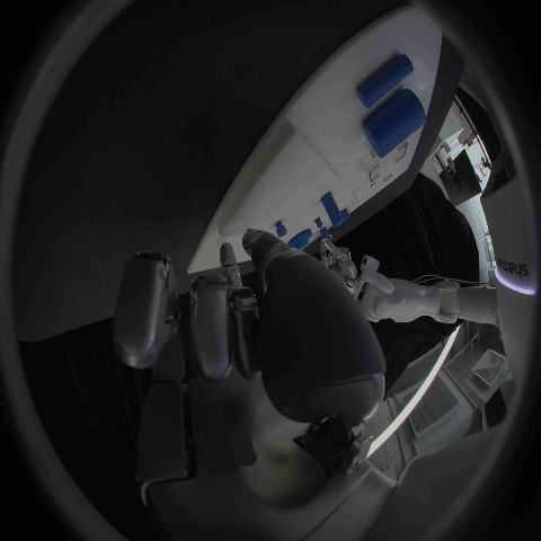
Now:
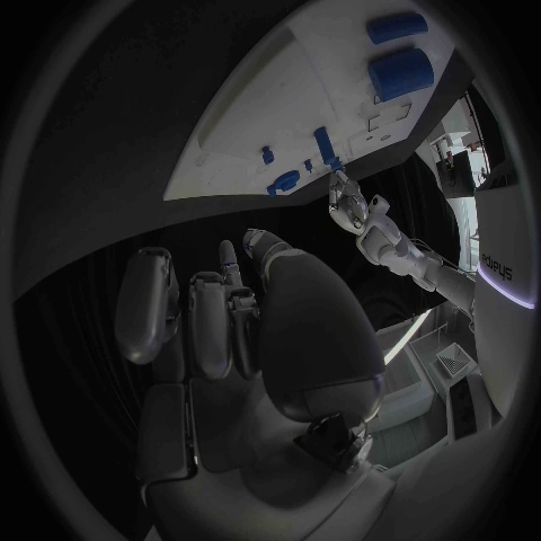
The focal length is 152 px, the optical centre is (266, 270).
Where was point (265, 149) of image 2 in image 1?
[278, 224]
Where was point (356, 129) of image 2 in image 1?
[359, 180]
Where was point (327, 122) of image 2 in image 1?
[331, 186]
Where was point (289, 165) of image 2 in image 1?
[301, 227]
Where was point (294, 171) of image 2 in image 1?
[306, 230]
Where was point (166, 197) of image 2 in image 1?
[190, 271]
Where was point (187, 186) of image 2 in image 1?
[209, 261]
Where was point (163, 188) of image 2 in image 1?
[187, 263]
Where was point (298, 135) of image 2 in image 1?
[306, 205]
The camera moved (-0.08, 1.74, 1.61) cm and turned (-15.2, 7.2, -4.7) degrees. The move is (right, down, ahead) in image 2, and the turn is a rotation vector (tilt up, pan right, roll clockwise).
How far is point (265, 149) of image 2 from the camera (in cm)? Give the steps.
Match in image 1: (278, 224)
Lens distortion: too large to triangulate
Depth ≈ 15.4 cm
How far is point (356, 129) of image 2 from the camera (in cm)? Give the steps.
Match in image 1: (359, 180)
Lens distortion: too large to triangulate
Depth ≈ 18.1 cm
